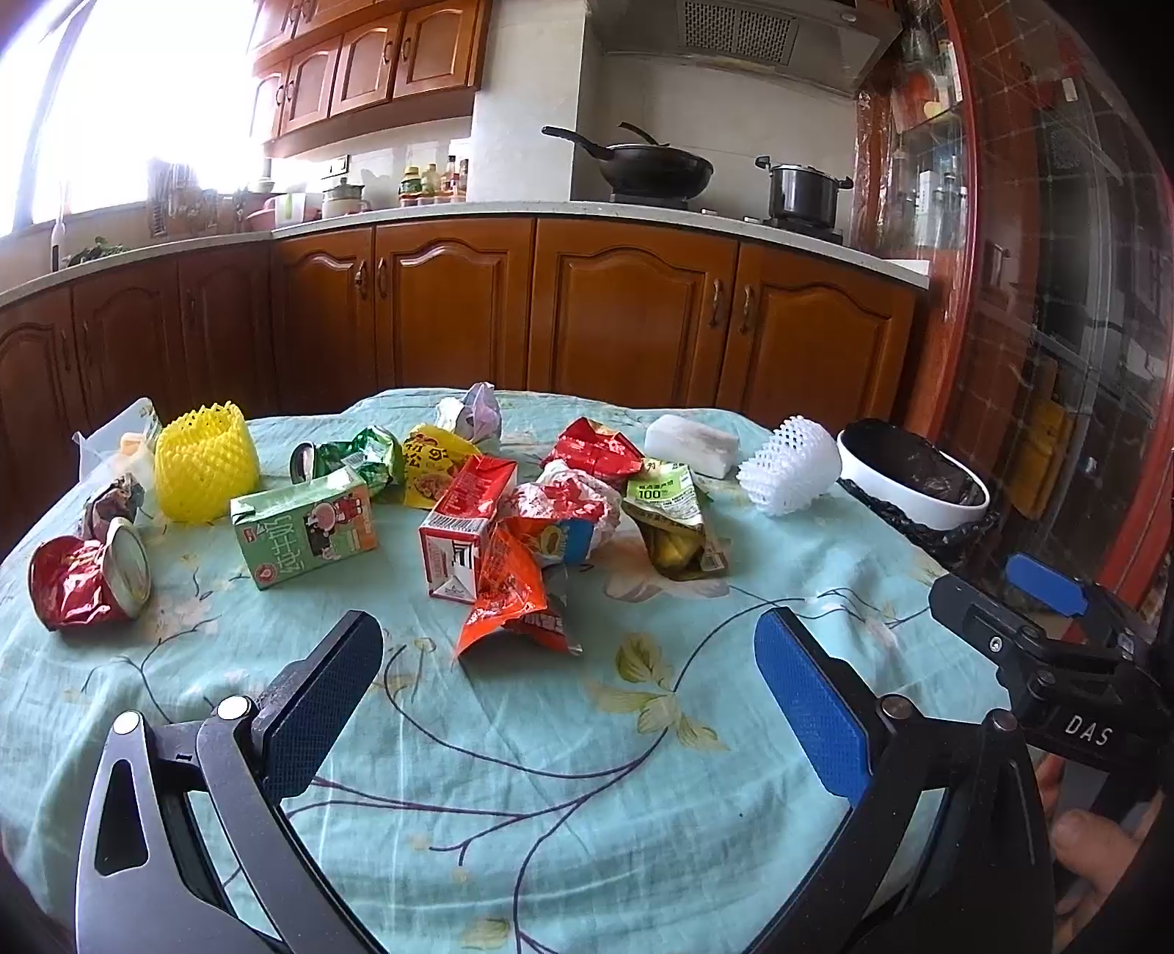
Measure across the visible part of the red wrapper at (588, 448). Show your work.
Physical size ≈ 6.7 cm
Edge pixels: (558, 439), (641, 466)
Apparent size = √((641 − 558)² + (466 − 439)²) = 87 px
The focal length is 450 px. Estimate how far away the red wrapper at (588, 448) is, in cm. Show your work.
Depth = focal length × physical size ÷ apparent size = 450 × 6.7 ÷ 87 = 34.7 cm
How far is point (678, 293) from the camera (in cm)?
90.5
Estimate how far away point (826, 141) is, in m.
1.012
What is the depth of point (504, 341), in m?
1.055
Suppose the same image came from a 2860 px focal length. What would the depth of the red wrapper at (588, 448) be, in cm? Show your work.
Depth = focal length × physical size ÷ apparent size = 2860 × 6.7 ÷ 87 = 220.3 cm
